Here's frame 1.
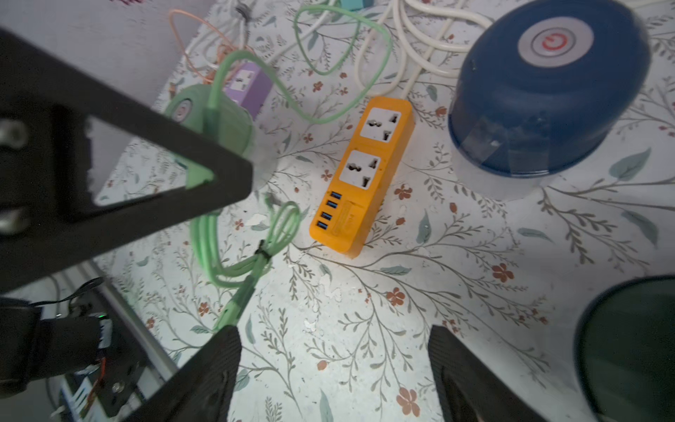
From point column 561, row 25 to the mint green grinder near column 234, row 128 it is 0.257 metres.
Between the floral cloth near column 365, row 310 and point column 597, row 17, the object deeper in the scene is the floral cloth near column 365, row 310.
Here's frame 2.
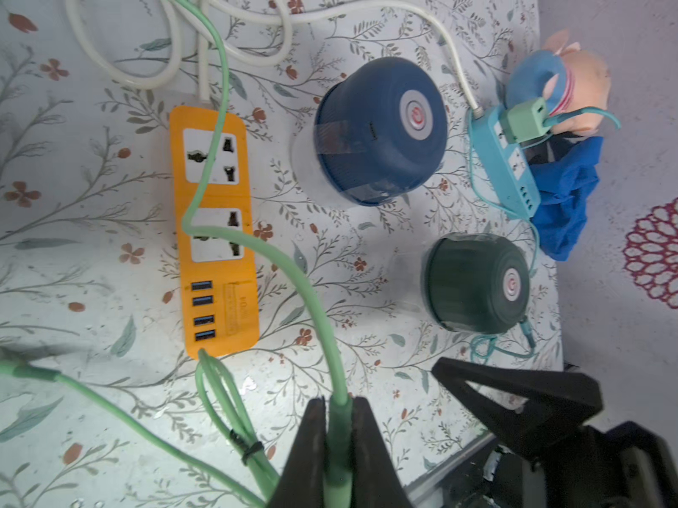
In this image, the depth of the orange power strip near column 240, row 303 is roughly 0.199 metres.
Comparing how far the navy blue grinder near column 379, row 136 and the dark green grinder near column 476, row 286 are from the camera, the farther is the dark green grinder.
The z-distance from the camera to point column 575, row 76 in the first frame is 0.112 metres.
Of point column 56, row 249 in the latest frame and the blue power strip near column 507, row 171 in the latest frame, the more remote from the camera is the blue power strip near column 507, row 171 in the latest frame.
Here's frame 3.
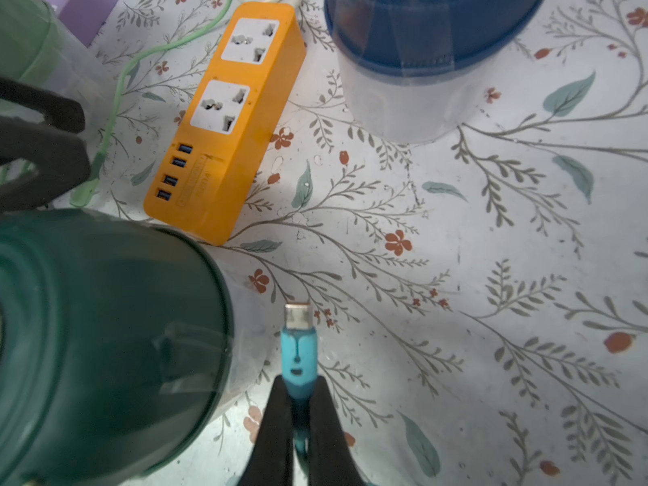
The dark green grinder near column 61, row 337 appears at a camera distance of 0.056 metres.
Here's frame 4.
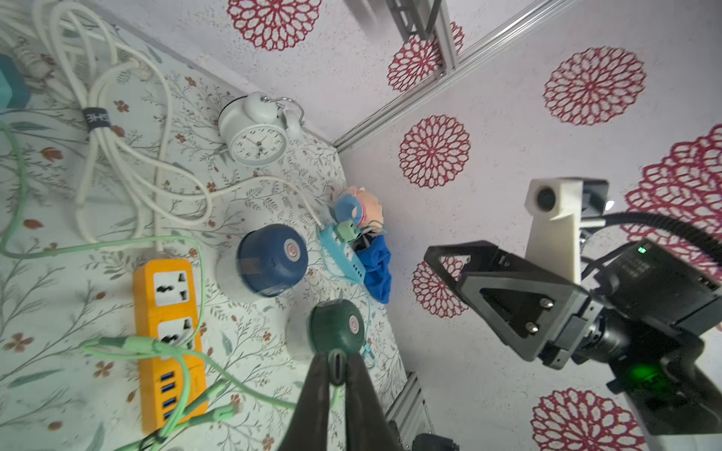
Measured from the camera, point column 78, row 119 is 0.283 metres away.
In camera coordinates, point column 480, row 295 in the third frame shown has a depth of 0.149 metres.
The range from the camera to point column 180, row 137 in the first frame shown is 0.082 metres.
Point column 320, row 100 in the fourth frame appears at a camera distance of 0.696 metres.
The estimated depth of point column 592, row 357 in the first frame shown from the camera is 0.120 metres.
